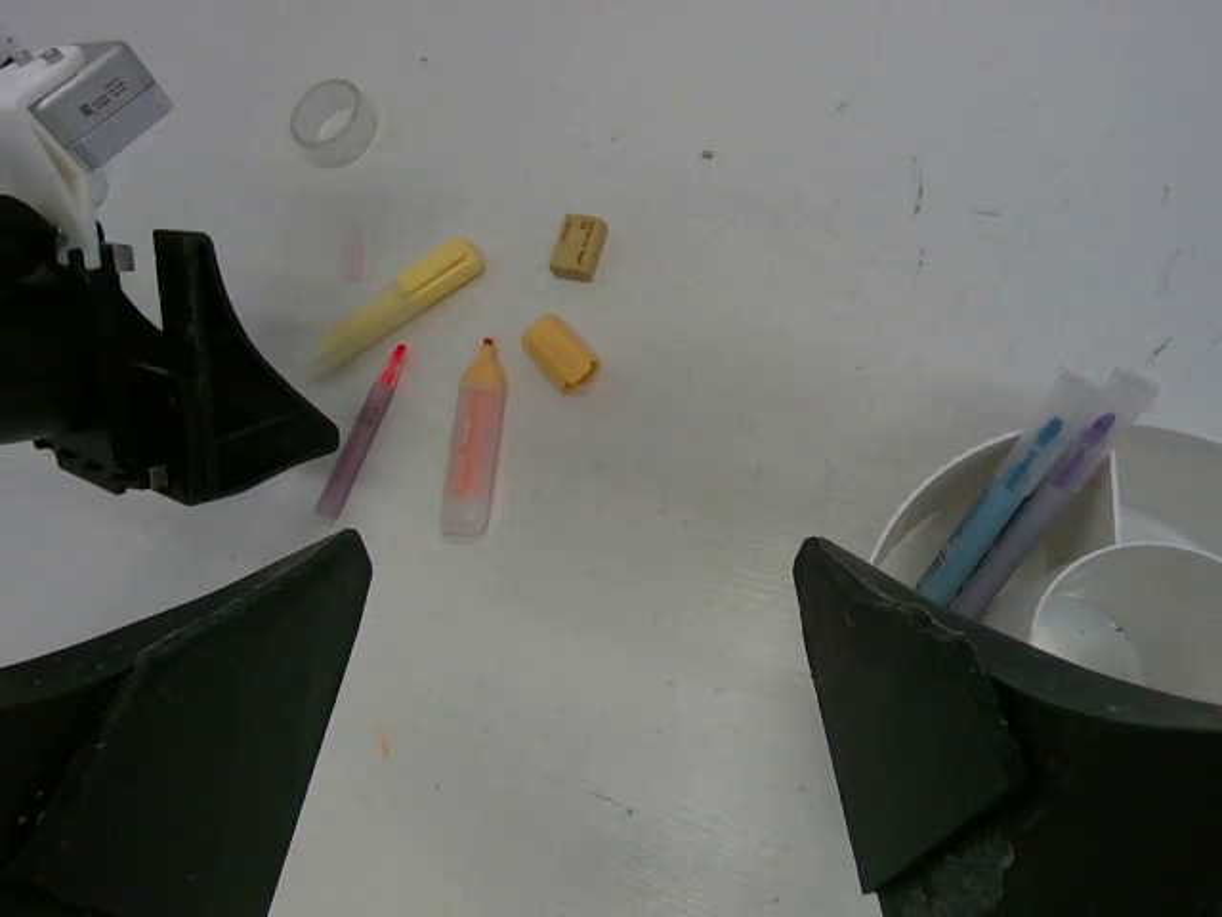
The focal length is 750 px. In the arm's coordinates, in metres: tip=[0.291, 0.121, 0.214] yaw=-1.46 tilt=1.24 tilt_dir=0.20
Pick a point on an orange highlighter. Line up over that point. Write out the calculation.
Orange highlighter: pixel (482, 392)
Going straight down, the gripper lands at: (710, 653)
Error right in the image ≈ -0.108 m
Error up in the image ≈ 0.130 m
Image right, in the arm's axes = (cos(yaw), sin(yaw)) = (cos(-1.46), sin(-1.46)) = (0.111, -0.994)
Image up, in the arm's axes = (-sin(yaw), cos(yaw)) = (0.994, 0.111)
Move = error right × image right + error up × image up = -0.108 × (0.111, -0.994) + 0.130 × (0.994, 0.111) = (0.117, 0.122) m
New position = tip + move = (0.291, 0.121) + (0.117, 0.122) = (0.408, 0.243) m
Length of the move = √(0.117² + 0.122²) = 0.169 m
Lined up to begin with (within 0.02 m)? 0.169 ≥ 0.02, so no
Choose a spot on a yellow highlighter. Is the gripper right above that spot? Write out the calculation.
Yellow highlighter: pixel (455, 262)
Going straight down, the gripper lands at: (710, 653)
Error right in the image ≈ -0.127 m
Error up in the image ≈ 0.206 m
Image right, in the arm's axes = (cos(yaw), sin(yaw)) = (cos(-1.46), sin(-1.46)) = (0.111, -0.994)
Image up, in the arm's axes = (-sin(yaw), cos(yaw)) = (0.994, 0.111)
Move = error right × image right + error up × image up = -0.127 × (0.111, -0.994) + 0.206 × (0.994, 0.111) = (0.191, 0.149) m
New position = tip + move = (0.291, 0.121) + (0.191, 0.149) = (0.482, 0.270) m
Length of the move = √(0.191² + 0.149²) = 0.242 m
Lined up (within 0.02 m)? 0.242 ≥ 0.02, so no
